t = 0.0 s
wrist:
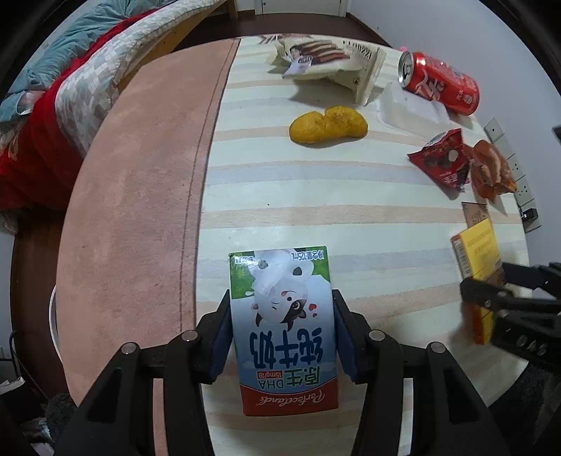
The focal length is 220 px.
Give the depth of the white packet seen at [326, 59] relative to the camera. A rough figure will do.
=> 6 inches
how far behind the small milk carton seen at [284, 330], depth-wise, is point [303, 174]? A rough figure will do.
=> 3 inches
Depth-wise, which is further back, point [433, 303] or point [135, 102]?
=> point [135, 102]
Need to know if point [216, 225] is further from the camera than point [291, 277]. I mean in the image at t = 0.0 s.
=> yes
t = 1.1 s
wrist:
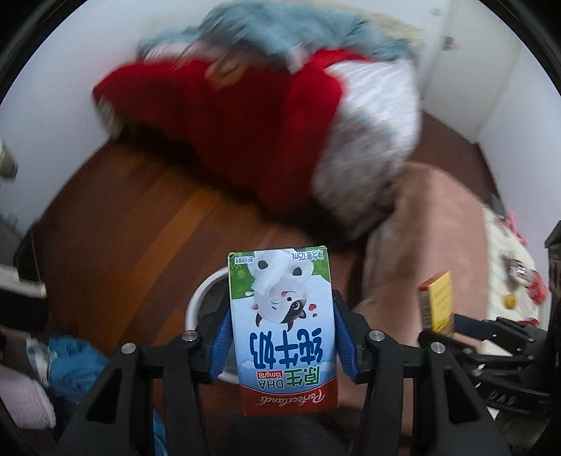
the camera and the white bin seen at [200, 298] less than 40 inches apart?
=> yes
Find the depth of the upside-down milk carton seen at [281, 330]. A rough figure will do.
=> 3 inches
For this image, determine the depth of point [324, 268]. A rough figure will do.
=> 4 inches
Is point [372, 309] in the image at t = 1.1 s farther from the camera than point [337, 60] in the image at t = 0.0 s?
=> yes
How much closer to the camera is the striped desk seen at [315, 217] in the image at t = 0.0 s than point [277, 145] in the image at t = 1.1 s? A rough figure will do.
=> 16 inches
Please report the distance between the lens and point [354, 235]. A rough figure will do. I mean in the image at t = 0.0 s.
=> 6 inches
